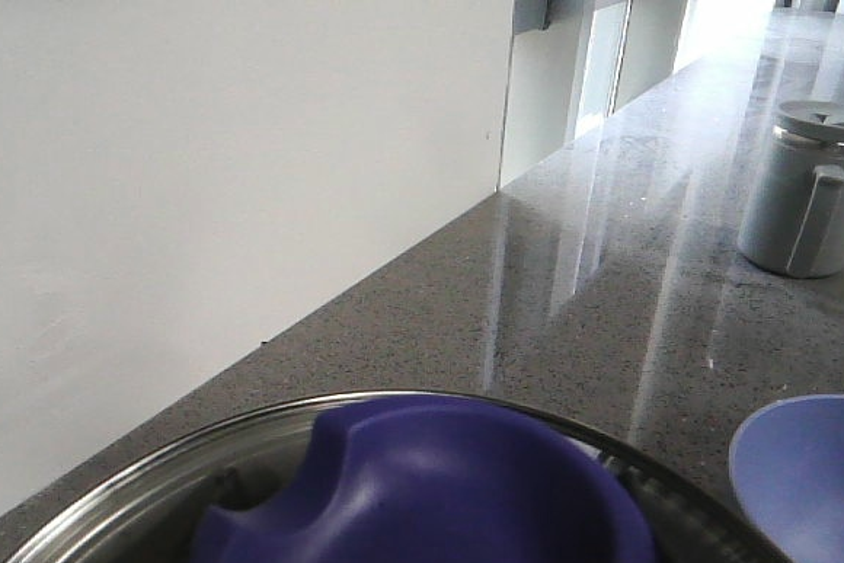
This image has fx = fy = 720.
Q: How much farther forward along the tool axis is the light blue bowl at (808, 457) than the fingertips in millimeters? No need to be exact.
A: 216 mm
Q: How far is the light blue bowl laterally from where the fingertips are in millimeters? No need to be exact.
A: right 197 mm
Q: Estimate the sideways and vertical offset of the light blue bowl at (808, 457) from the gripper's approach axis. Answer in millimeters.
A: right 197 mm, down 120 mm
